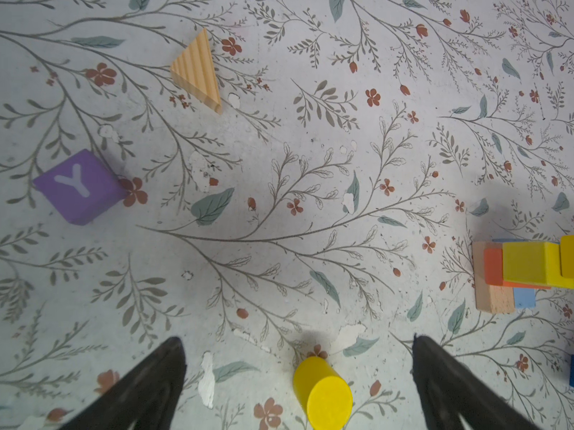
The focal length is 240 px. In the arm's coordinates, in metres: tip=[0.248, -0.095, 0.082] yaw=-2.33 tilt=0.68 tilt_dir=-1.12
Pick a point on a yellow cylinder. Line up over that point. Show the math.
Yellow cylinder: pixel (321, 391)
Where the gripper would land: (266, 309)
Gap right in the picture ≈ 0.029 m
Gap up in the picture ≈ -0.040 m
Picture right, in the arm's axes = (cos(yaw), sin(yaw)) = (cos(-2.33), sin(-2.33)) = (-0.688, -0.725)
Picture up, in the arm's axes = (-sin(yaw), cos(yaw)) = (0.725, -0.688)
Move = gap right × picture right + gap up × picture up = 0.029 × (-0.688, -0.725) + (-0.040) × (0.725, -0.688) = (-0.049, 0.006) m
Target = tip + move = (0.248, -0.095) + (-0.049, 0.006) = (0.199, -0.089) m
Distance to move = √((-0.049)² + 0.006²) = 0.049 m
Lined up to begin with (within 0.02 m)? 0.049 ≥ 0.02, so no
